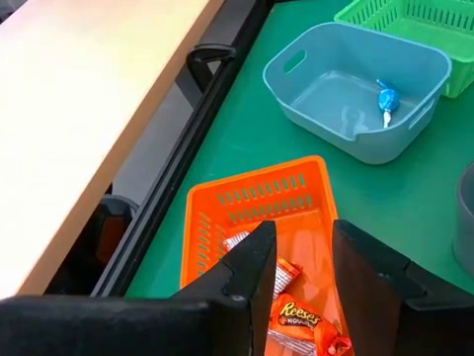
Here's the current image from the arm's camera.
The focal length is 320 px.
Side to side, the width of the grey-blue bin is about 15.9 cm.
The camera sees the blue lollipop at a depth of 30.4 cm.
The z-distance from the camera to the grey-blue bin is 33.6 cm.
